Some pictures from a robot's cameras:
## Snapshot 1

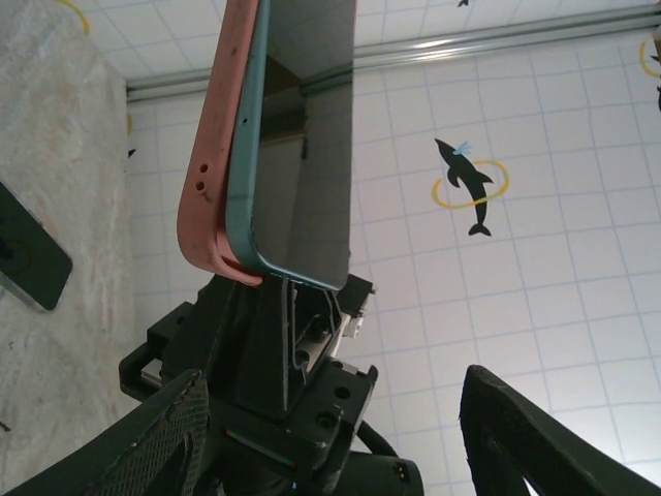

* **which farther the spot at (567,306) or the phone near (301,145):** the spot at (567,306)
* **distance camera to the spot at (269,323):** 0.140 metres
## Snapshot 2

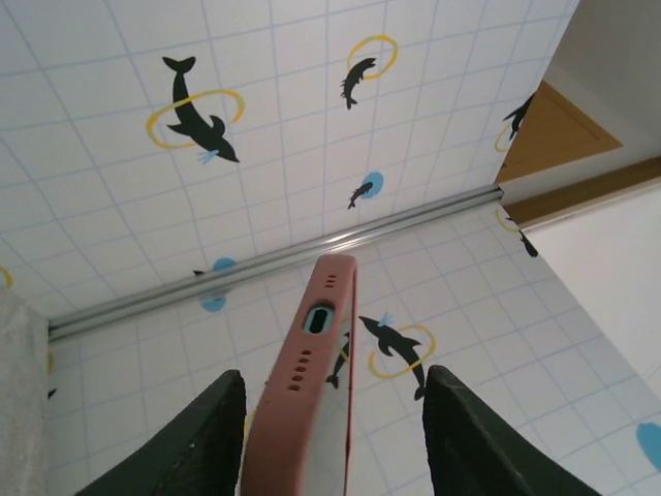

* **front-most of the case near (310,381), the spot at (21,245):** the case near (310,381)
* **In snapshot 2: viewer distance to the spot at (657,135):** 1.483 metres
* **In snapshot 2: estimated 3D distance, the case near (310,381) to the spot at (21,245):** 0.647 metres
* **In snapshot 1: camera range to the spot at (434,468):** 0.623 metres
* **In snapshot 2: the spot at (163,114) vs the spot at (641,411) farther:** the spot at (641,411)
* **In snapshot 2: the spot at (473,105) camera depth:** 0.714 metres
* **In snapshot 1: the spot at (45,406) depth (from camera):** 0.400 metres
